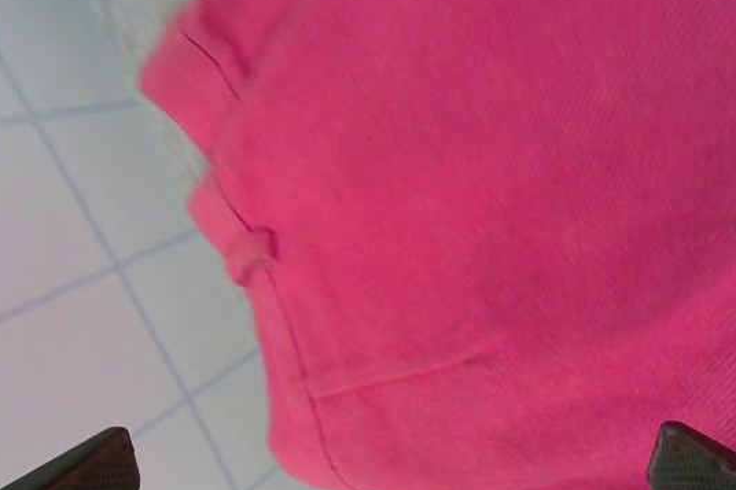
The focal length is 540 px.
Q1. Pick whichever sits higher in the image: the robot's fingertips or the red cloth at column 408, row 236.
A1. the red cloth at column 408, row 236

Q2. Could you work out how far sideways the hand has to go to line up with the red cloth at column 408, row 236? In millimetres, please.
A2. 5mm right

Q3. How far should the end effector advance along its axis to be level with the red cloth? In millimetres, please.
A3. ~92mm

